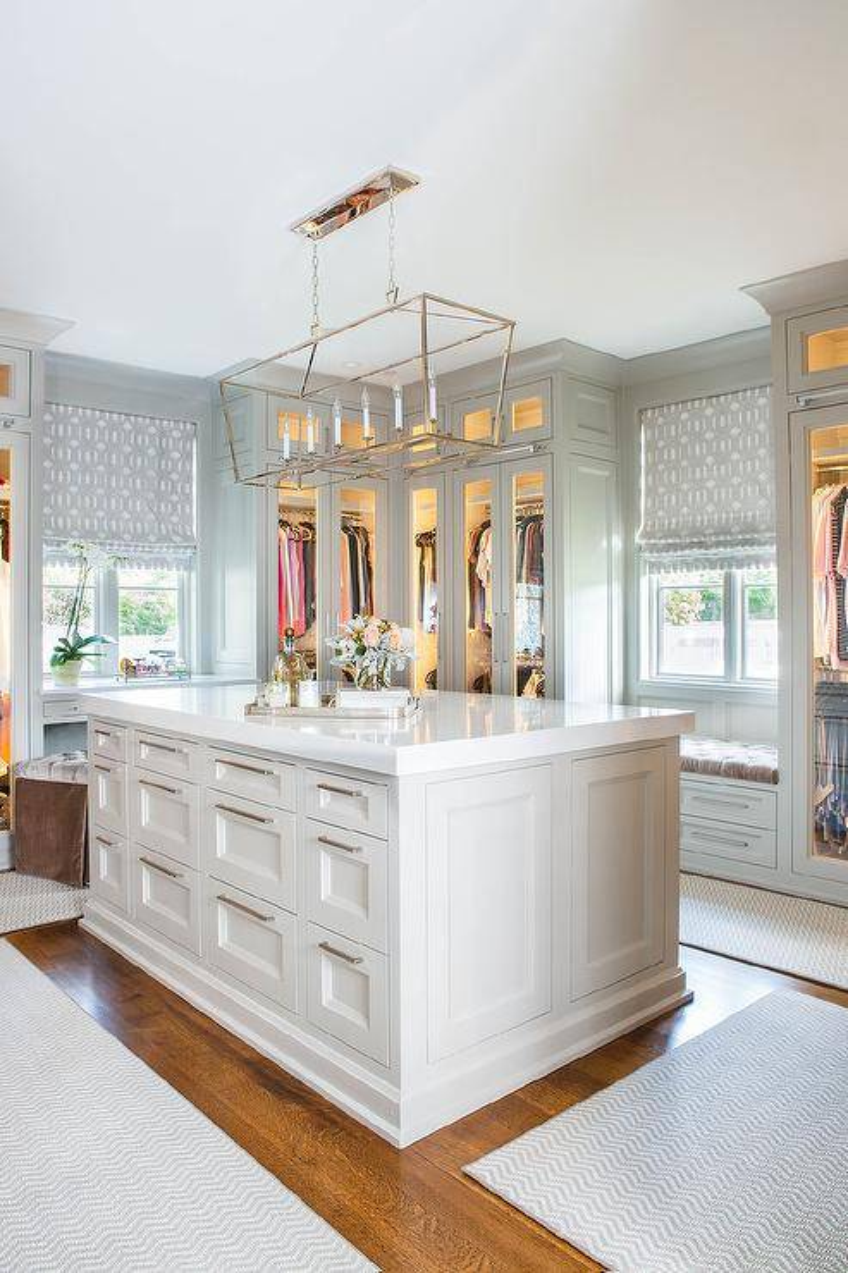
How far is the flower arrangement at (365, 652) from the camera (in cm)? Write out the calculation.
Opposite edges: (331, 651), (413, 651)
Physical size ≈ 27.9 cm
Size in the image = 413 - 331 = 82 px
Focal length ≈ 900 px
Depth = focal length * physical size / size in the image = 900 * 27.9 / 82 = 306.2 cm
